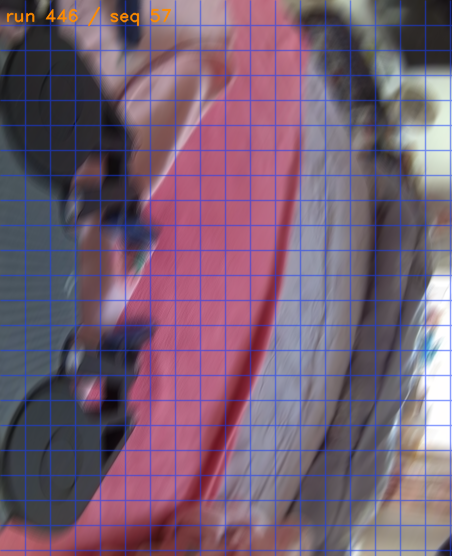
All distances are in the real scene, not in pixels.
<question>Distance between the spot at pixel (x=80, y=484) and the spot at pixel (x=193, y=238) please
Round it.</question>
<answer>about 17 cm</answer>
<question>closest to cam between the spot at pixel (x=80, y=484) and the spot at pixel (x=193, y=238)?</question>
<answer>the spot at pixel (x=80, y=484)</answer>
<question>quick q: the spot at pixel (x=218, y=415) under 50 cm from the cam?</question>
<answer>yes</answer>
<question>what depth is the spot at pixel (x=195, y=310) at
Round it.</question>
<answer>about 20 cm</answer>
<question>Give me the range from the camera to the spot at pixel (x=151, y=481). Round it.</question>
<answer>about 17 cm</answer>
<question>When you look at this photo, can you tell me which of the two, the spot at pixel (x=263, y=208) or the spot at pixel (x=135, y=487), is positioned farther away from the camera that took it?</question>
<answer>the spot at pixel (x=263, y=208)</answer>
